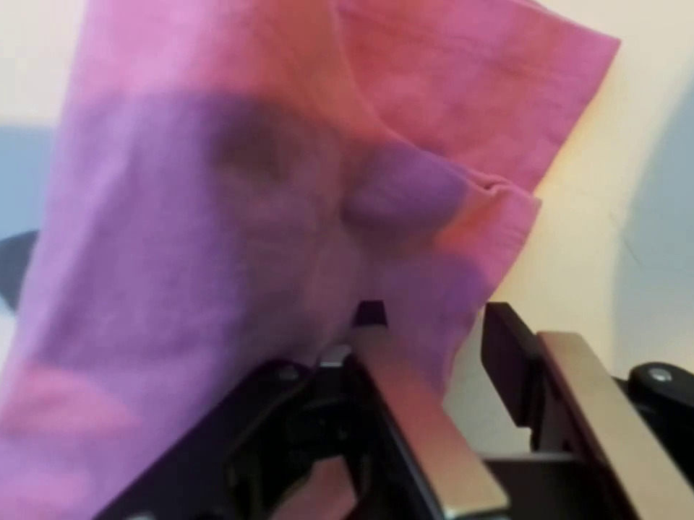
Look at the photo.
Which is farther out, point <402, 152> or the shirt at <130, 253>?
point <402, 152>
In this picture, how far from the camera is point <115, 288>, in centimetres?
11
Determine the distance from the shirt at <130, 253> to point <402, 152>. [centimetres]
7
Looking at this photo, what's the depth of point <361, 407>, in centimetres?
11
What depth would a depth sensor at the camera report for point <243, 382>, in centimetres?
11
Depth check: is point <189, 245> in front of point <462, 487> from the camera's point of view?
No.
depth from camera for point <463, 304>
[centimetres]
17
